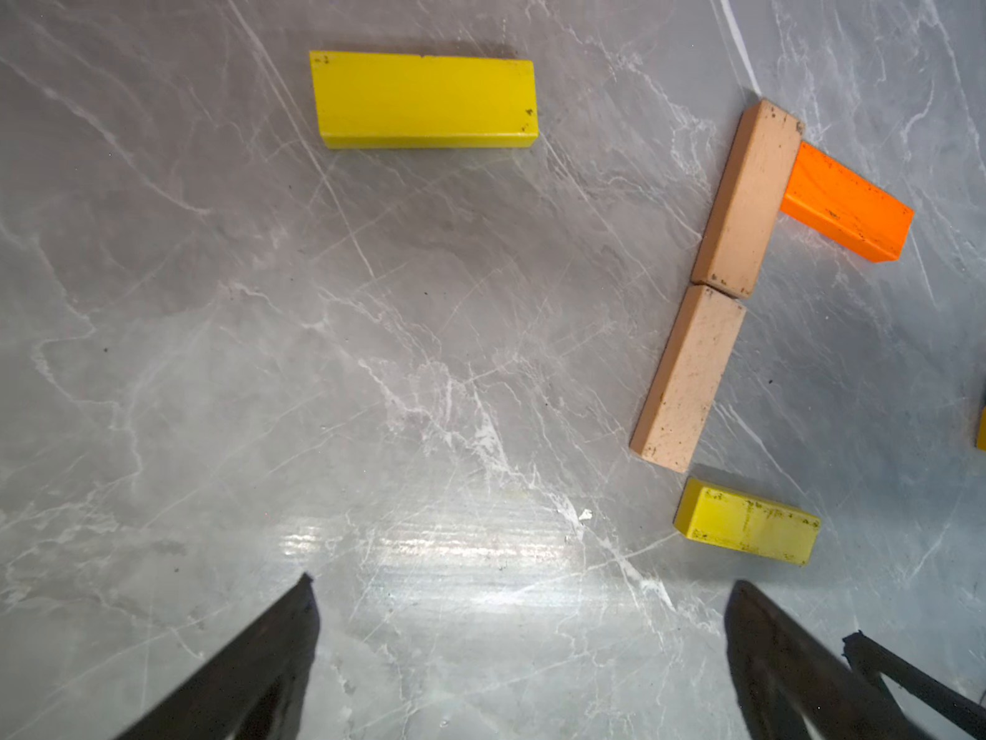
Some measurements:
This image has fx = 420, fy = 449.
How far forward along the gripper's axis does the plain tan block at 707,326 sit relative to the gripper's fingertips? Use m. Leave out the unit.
0.139
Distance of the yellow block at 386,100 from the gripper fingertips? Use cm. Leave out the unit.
17.7
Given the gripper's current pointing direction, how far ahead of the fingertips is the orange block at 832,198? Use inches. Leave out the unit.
6.9
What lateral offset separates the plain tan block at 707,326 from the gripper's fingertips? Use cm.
right: 9.4
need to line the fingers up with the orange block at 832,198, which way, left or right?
right
